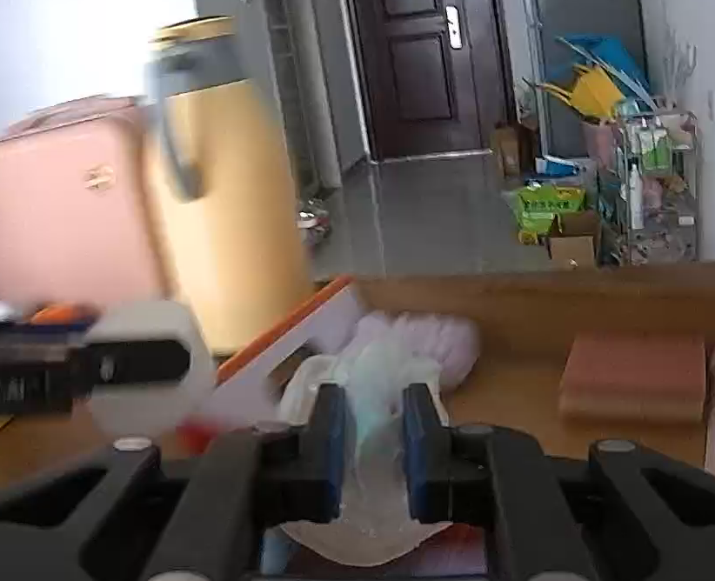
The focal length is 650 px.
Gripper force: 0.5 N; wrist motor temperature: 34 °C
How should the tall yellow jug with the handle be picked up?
Grip it firmly by its handle and keep it upright in case there is liquid inside.
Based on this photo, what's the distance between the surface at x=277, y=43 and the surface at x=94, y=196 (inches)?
~130.8 inches
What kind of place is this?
A room inside a home
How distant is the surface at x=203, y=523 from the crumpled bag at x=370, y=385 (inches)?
2.6 inches
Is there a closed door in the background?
Yes, there is a closed dark door in the background.
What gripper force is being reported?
The gripper force is 0.5 N.
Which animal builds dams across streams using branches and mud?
Beavers build dams across streams using branches and mud.
